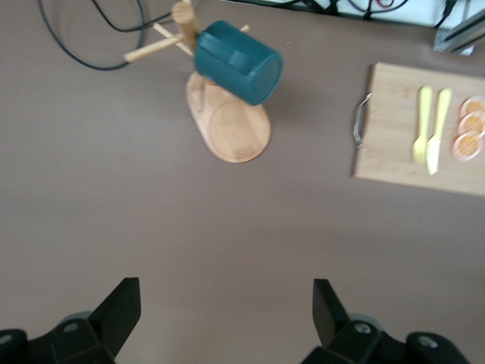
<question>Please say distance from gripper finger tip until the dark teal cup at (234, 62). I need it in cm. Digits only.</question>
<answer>28.9</answer>
